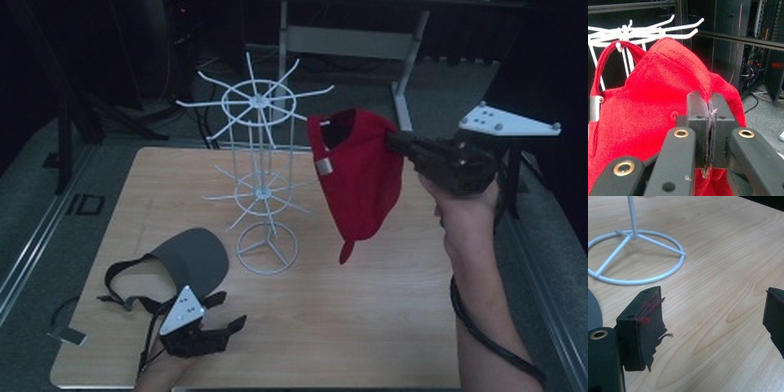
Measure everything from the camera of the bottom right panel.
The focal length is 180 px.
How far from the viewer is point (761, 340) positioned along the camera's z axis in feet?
0.538

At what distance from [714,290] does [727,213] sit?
283 mm

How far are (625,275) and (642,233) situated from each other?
113mm

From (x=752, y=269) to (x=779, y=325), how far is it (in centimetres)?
18.1

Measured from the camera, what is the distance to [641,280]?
0.209 metres

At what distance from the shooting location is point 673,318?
6.97 inches

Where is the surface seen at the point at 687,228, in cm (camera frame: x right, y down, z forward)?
(0.3, -12.4, 33.5)

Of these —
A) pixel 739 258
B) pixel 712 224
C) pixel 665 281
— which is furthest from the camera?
pixel 712 224

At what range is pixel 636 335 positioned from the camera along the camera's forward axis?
71mm

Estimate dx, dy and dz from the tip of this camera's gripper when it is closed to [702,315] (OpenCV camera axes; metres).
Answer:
(0.000, 0.015, 0.069)

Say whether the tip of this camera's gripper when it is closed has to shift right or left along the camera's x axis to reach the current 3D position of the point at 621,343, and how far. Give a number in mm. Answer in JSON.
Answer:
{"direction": "left", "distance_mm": 42}

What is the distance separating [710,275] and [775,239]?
189 mm

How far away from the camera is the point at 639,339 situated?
0.236 feet

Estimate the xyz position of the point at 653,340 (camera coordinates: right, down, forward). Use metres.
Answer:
(-0.016, 0.023, 0.088)

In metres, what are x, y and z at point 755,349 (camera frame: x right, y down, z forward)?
(0.063, 0.050, 0.157)

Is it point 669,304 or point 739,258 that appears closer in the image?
point 669,304

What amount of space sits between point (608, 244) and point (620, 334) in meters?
0.234

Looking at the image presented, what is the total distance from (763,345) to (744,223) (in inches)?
11.89

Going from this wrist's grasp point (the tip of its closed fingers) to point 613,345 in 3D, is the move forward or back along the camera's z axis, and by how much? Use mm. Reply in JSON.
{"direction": "back", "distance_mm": 50}

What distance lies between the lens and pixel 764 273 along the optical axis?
246mm

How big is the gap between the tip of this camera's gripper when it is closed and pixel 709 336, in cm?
6.1

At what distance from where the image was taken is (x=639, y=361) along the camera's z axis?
2.93 inches

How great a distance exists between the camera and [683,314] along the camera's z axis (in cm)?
18.2

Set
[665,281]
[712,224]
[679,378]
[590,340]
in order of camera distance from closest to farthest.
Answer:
[590,340], [679,378], [665,281], [712,224]

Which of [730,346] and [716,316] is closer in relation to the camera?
[730,346]

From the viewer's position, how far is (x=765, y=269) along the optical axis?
0.253 m

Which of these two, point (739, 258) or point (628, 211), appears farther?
point (628, 211)
